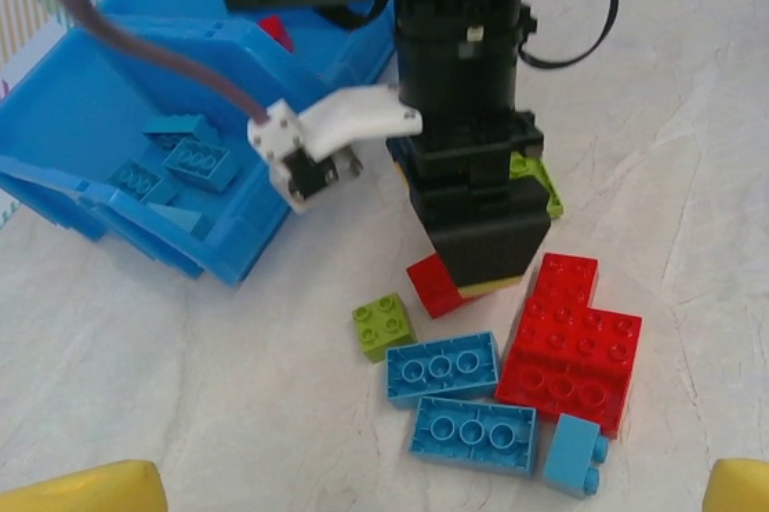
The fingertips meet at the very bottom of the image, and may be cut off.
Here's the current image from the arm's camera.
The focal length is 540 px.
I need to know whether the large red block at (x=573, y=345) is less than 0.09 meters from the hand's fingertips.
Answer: No
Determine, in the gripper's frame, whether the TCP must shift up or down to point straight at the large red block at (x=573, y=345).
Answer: down
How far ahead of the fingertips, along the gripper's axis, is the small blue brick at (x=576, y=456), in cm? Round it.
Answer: 12
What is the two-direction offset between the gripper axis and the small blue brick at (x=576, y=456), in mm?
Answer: right 68 / down 110
